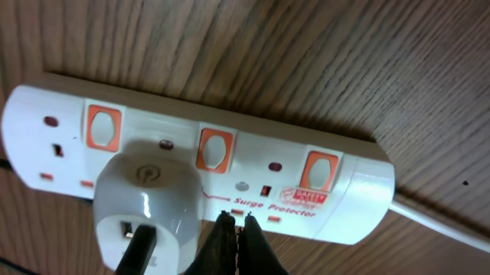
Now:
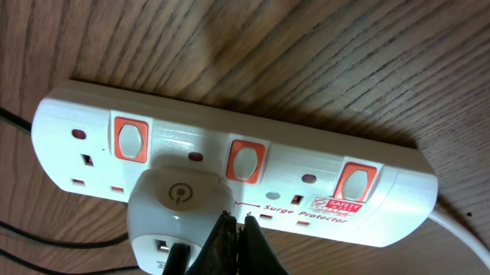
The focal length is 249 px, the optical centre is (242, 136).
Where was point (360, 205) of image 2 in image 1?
[325, 195]
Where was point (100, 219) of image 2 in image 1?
hidden
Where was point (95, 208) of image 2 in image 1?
hidden
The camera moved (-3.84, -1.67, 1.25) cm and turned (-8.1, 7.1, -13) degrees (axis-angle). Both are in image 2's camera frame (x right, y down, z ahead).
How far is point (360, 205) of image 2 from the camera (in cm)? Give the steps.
In image 1: (325, 195)
Lens distortion: small
With the camera's turn undone = (325, 195) rotated by (8.1, -7.1, 13) degrees = (280, 171)
Shift in x = 280 - 360 = -80 px
Pixels from centre = 280 - 242 = 38 px
Depth = (focal length * move right - pixels from centre * move ahead) / shift = (249 * (-3.84) - 38 * 1.25) / (-80) = (-956.16 - 47.5) / (-80) = -1003.66 / (-80) = 12.5 cm
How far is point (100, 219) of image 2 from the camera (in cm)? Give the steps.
In image 1: hidden, so can't triangulate
Estimated depth ≈ 22.1 cm
